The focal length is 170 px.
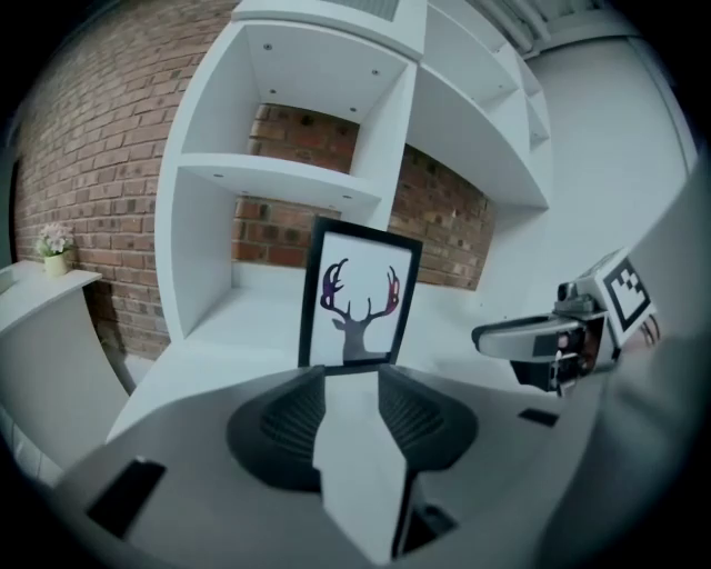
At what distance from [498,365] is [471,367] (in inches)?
3.58

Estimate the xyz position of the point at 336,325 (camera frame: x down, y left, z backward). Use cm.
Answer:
(5.2, 2.3, -20.8)

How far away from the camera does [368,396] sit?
0.638 ft

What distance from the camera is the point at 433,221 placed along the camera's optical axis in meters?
0.602

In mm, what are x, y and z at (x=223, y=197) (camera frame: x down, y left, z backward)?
(-166, 247, -251)

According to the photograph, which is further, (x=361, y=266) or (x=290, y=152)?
(x=290, y=152)

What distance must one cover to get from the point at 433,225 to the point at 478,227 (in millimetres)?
317

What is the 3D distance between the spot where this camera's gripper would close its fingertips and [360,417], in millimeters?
113

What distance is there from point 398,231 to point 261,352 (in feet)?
1.764

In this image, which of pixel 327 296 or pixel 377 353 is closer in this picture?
pixel 327 296

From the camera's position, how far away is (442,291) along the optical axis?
0.607 m

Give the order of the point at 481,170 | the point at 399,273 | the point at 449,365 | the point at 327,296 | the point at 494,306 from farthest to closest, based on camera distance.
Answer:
the point at 494,306 > the point at 481,170 > the point at 449,365 > the point at 399,273 > the point at 327,296

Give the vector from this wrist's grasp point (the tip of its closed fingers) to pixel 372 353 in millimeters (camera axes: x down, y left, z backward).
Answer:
(49, -20, -125)

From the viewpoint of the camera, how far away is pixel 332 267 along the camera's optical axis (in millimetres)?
191

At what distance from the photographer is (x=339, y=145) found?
0.412 meters

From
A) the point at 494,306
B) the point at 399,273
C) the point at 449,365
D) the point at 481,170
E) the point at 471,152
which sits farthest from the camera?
the point at 494,306

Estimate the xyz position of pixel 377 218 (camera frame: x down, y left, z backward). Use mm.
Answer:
(-86, -30, -208)

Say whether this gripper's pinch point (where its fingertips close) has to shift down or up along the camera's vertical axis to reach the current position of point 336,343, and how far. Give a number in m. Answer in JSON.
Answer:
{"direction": "down", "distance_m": 0.025}

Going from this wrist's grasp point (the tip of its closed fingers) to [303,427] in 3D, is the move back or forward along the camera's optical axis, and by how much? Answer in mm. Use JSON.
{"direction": "back", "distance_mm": 30}

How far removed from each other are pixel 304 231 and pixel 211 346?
0.377m

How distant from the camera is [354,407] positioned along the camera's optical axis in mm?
175

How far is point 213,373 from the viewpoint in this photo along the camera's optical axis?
16.0 cm

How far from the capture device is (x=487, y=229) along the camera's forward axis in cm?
72.7

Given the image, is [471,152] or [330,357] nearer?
[330,357]

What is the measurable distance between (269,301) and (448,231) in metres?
0.708

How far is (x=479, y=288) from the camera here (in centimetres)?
69.7
